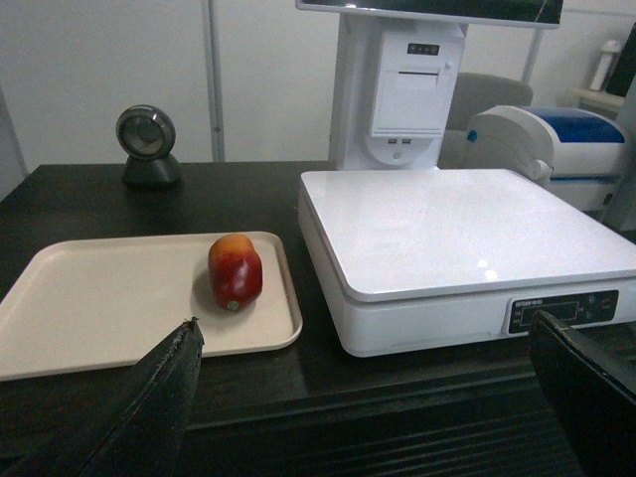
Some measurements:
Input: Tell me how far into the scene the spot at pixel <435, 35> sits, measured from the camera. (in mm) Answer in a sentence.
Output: The distance from the camera to the spot at pixel <435, 35> is 551 mm.
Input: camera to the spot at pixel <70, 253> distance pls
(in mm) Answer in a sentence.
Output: From the lens, the spot at pixel <70, 253> is about 512 mm away.
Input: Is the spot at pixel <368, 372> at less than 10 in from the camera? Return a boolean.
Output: false
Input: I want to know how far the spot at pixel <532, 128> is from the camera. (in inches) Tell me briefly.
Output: The depth of the spot at pixel <532, 128> is 24.4 in.
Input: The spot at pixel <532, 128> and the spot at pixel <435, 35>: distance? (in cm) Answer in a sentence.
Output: In the real scene, the spot at pixel <532, 128> and the spot at pixel <435, 35> are separated by 21.2 cm, point to point.
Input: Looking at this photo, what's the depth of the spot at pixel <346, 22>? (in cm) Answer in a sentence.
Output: Relative to the camera, the spot at pixel <346, 22> sits at a depth of 57.4 cm.
